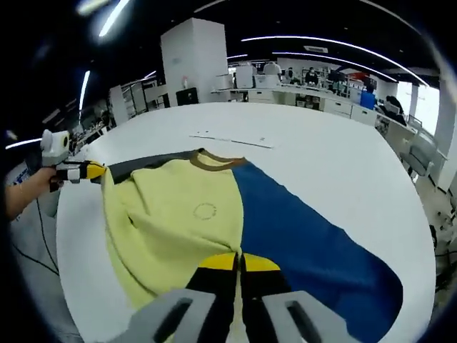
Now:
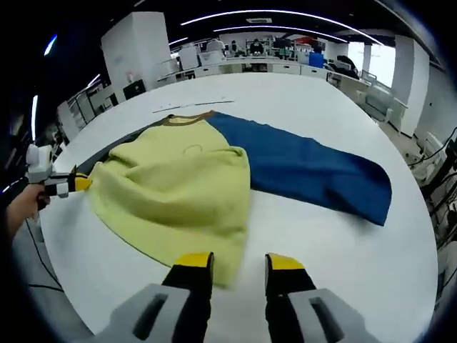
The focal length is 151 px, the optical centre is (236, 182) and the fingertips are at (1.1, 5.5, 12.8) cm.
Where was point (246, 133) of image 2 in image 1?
[269, 203]
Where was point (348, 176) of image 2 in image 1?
[361, 295]
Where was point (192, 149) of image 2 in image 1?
[205, 209]
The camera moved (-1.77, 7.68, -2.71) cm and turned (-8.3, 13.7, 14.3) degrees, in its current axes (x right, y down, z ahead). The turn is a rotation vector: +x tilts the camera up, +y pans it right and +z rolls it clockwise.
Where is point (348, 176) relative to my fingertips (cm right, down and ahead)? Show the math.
In image 1: (361, 295)
Lens distortion: too large to triangulate
Depth by eye ≈ 16.0 cm
Right of the camera ≈ 14.8 cm
Down from the camera ≈ -0.9 cm
Offset = (right, down, depth) - fingertips = (14.8, -0.9, 16.0) - (1.1, 5.5, 12.8) = (13.7, -6.4, 3.2) cm
Between the fingers? no
